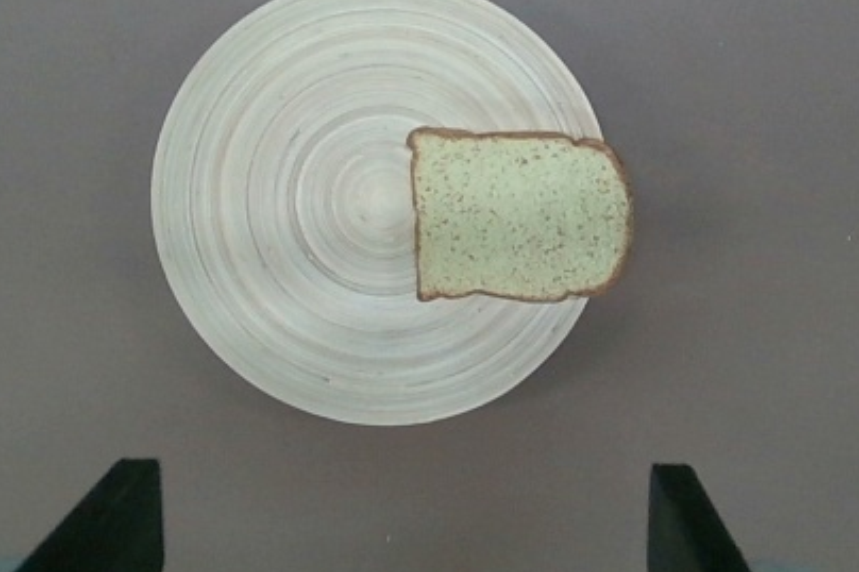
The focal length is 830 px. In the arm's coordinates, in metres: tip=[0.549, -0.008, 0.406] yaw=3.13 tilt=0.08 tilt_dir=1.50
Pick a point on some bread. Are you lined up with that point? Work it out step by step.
Bread: at (519, 213)
Where the gripper would land: (448, 166)
Offset right in the picture ≈ 0.045 m
Offset up in the picture ≈ -0.028 m
Picture right, in the arm's axes = (cos(yaw), sin(yaw)) = (cos(3.13), sin(3.13)) = (-1.000, 0.012)
Picture up, in the arm's axes = (-sin(yaw), cos(yaw)) = (-0.012, -1.000)
Move = offset right * picture right + offset up * picture up = 0.045 * (-1.000, 0.012) + (-0.028) * (-0.012, -1.000) = (-0.045, 0.029) m
New position = tip + move = (0.549, -0.008) + (-0.045, 0.029) = (0.504, 0.021) m
Length of the move = sqrt((-0.045)^2 + 0.029^2) = 0.054 m
Lined up (within 0.02 m)? 0.054 >= 0.02, so no
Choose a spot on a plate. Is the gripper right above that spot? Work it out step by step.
Plate: at (307, 288)
Where the gripper would land: (448, 166)
Offset right in the picture ≈ -0.100 m
Offset up in the picture ≈ -0.086 m
Picture right, in the arm's axes = (cos(yaw), sin(yaw)) = (cos(3.13), sin(3.13)) = (-1.000, 0.012)
Picture up, in the arm's axes = (-sin(yaw), cos(yaw)) = (-0.012, -1.000)
Move = offset right * picture right + offset up * picture up = -0.100 * (-1.000, 0.012) + (-0.086) * (-0.012, -1.000) = (0.101, 0.085) m
New position = tip + move = (0.549, -0.008) + (0.101, 0.085) = (0.650, 0.077) m
Length of the move = sqrt(0.101^2 + 0.085^2) = 0.132 m
Lined up (within 0.02 m)? 0.132 >= 0.02, so no
